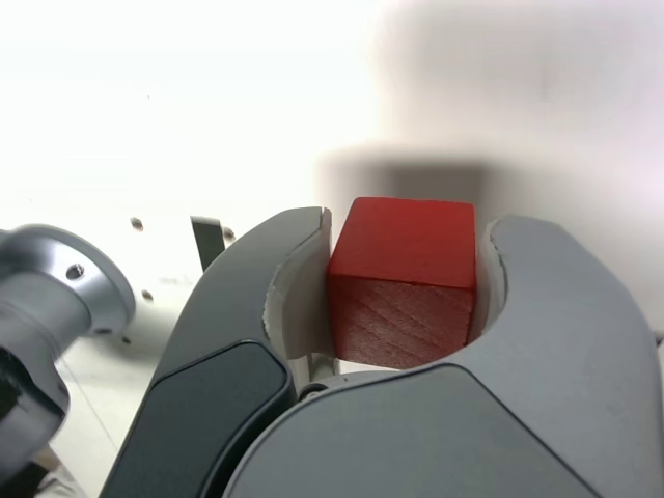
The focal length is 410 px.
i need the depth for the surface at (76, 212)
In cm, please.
About 26.9 cm.
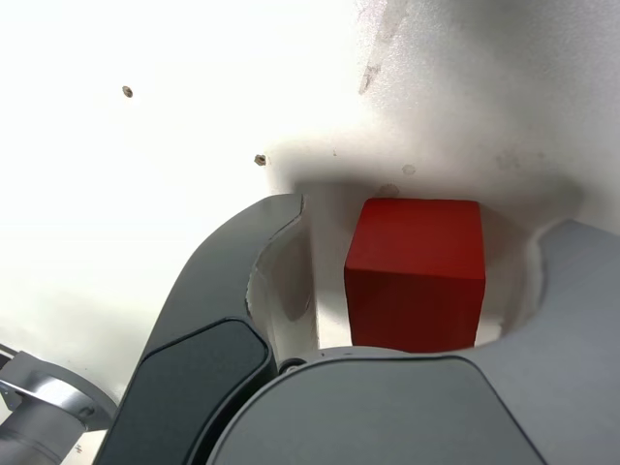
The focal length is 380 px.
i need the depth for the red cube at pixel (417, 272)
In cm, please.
About 10.4 cm.
